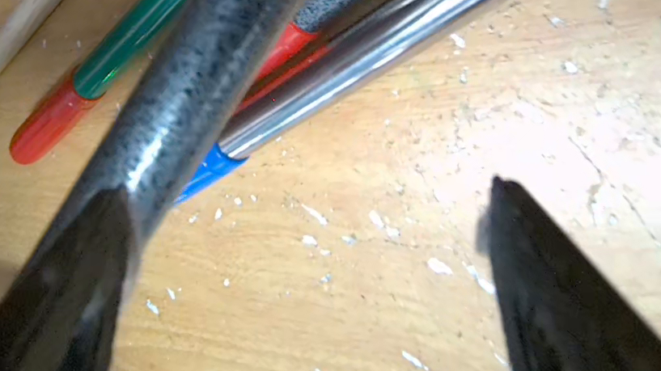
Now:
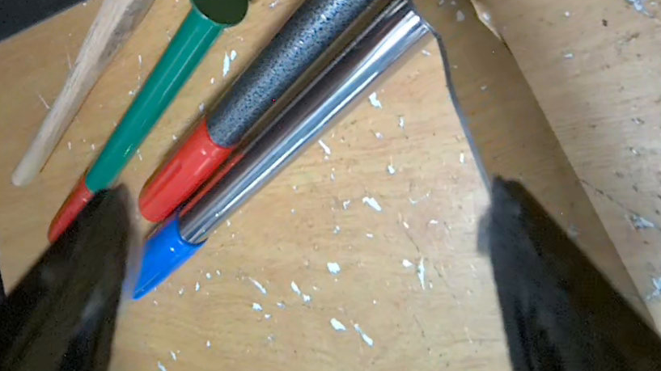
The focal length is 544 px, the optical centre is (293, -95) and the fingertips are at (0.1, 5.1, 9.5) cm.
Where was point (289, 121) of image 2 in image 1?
[420, 0]
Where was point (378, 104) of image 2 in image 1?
out of view
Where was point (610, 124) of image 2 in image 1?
out of view
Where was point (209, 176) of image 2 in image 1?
[272, 75]
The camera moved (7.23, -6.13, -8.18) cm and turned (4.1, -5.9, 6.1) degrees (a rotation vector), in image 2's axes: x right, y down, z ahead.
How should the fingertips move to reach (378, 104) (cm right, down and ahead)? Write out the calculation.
In image 1: out of view, so can't triangulate
Depth ≈ 25.3 cm
Right of the camera ≈ 4.0 cm
Down from the camera ≈ 8.6 cm
Offset = (right, down, depth) − fingertips = (4.0, 8.6, 25.3) − (0.1, 5.1, 9.5) = (3.9, 3.5, 15.8) cm
Between the fingers? no
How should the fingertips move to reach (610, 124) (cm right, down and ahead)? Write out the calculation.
In image 1: out of view, so can't triangulate
Depth ≈ 18.6 cm
Right of the camera ≈ 10.8 cm
Down from the camera ≈ 7.0 cm
Offset = (right, down, depth) − fingertips = (10.8, 7.0, 18.6) − (0.1, 5.1, 9.5) = (10.7, 1.9, 9.1) cm
Between the fingers? no
